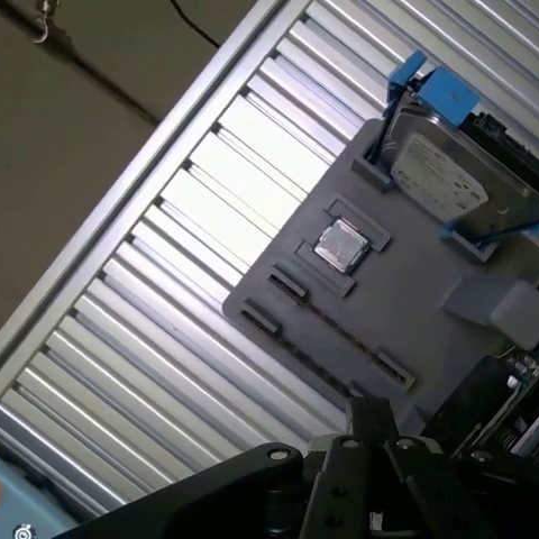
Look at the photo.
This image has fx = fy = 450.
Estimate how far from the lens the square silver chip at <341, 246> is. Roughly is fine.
14 in
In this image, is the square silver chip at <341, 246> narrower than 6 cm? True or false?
true
